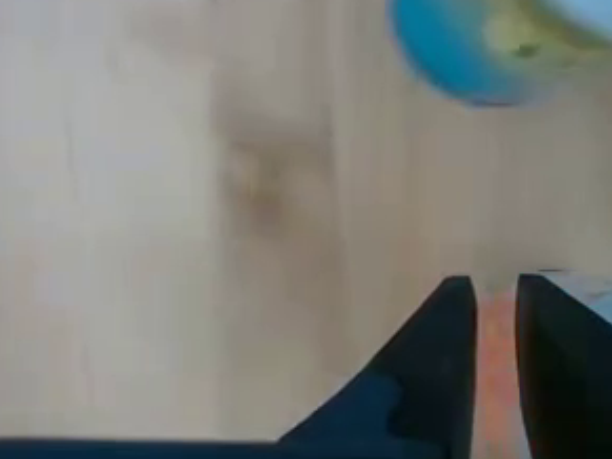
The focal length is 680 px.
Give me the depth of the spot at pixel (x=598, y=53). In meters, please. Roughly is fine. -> 0.13
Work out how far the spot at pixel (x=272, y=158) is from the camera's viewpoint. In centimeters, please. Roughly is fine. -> 26
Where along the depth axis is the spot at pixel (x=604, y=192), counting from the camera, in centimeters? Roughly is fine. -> 22
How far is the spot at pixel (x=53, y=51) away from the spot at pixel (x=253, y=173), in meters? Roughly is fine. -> 0.08
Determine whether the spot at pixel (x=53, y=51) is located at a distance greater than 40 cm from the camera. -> no
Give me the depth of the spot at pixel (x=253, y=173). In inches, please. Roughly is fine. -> 10
